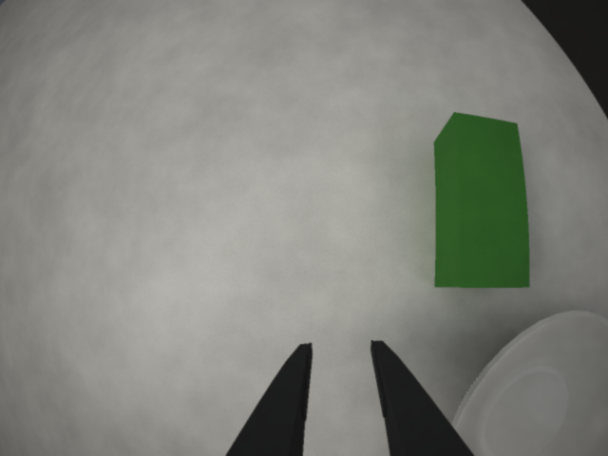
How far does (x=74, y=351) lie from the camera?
0.574ft

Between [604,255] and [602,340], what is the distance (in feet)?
0.22

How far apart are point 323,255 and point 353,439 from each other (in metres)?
0.11

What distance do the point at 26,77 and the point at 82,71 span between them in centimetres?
11.5

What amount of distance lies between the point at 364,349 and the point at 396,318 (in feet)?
0.08

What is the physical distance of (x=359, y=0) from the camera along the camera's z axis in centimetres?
20.1

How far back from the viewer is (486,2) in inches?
7.63

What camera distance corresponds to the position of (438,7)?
0.20 meters

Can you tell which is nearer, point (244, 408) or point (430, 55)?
point (244, 408)

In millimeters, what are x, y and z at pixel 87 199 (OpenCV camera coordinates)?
(-156, -20, 193)

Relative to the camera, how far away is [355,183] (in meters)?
0.17

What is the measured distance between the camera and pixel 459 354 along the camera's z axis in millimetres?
153

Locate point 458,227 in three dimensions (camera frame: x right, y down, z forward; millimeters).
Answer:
(69, 0, 132)

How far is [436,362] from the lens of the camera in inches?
6.05

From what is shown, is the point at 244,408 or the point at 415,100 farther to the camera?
the point at 415,100

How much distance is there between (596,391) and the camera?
12.3cm

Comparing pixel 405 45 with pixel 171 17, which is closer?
pixel 405 45
